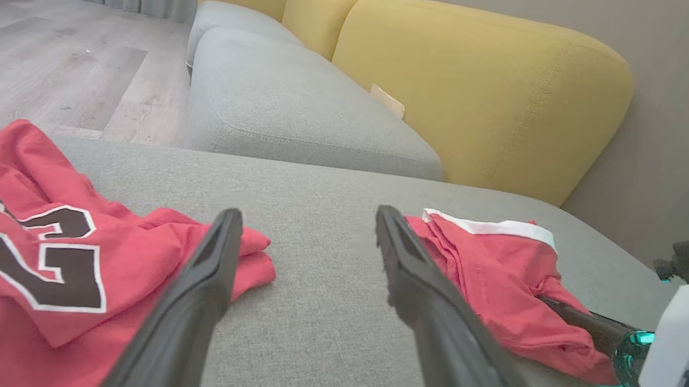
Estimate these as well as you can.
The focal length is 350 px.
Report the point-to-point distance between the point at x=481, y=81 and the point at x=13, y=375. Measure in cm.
90.7
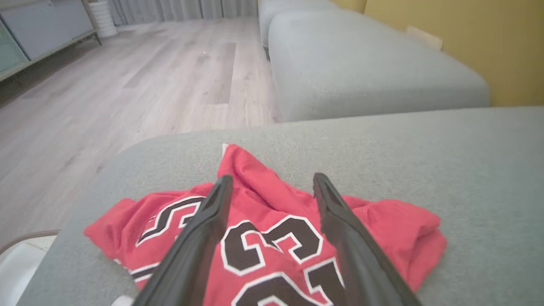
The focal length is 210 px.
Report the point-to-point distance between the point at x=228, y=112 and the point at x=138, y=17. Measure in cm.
307.6
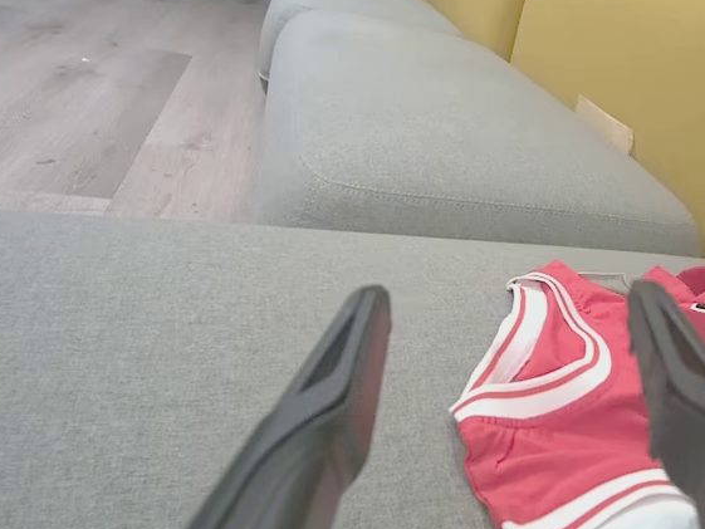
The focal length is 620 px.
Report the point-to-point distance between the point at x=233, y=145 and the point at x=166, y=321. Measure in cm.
134.6
